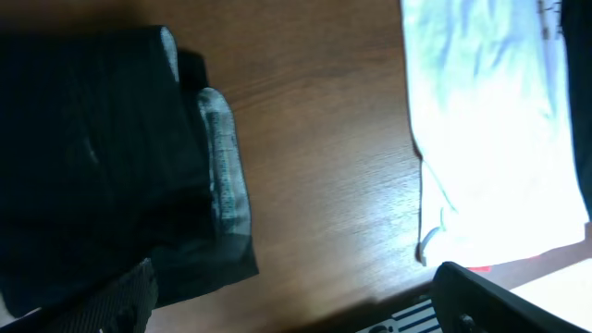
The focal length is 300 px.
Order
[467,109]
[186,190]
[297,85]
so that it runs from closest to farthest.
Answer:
[186,190]
[297,85]
[467,109]

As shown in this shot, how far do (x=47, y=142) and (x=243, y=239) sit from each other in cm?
21.0

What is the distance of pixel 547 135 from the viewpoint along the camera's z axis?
387 millimetres

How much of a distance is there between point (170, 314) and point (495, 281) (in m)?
0.456

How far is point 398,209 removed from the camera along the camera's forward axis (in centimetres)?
39.2

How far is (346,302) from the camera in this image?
1.350 feet

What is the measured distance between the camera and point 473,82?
1.169 feet

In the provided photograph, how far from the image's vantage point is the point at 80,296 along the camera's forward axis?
0.217ft

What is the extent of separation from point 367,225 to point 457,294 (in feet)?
1.036

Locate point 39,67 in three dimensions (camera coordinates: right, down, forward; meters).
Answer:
(-0.218, -0.085, 0.256)

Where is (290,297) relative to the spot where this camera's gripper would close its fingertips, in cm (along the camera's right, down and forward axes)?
(-0.3, 14.1, 30.3)

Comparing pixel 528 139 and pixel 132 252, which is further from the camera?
pixel 528 139

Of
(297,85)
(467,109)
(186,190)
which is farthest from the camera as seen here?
(467,109)

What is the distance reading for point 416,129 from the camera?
1.206 feet

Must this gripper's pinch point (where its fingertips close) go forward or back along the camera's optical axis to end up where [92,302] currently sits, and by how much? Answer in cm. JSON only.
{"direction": "back", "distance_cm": 2.9}

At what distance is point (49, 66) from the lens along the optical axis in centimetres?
25.6

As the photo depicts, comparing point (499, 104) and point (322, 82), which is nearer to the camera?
point (322, 82)

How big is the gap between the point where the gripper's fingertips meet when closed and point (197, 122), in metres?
0.234

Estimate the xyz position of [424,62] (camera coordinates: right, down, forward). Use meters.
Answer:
(0.153, -0.120, 0.349)

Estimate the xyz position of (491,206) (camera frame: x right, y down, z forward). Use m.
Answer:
(0.267, 0.056, 0.401)

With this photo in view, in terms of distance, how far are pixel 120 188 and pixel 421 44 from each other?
366 millimetres

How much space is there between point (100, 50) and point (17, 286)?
0.259 meters

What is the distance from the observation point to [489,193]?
1.299 feet

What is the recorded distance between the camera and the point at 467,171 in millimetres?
385

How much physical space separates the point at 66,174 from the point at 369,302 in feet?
1.299

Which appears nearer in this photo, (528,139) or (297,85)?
(297,85)

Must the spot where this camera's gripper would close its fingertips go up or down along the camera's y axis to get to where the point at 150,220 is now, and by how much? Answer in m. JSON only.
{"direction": "down", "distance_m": 0.024}
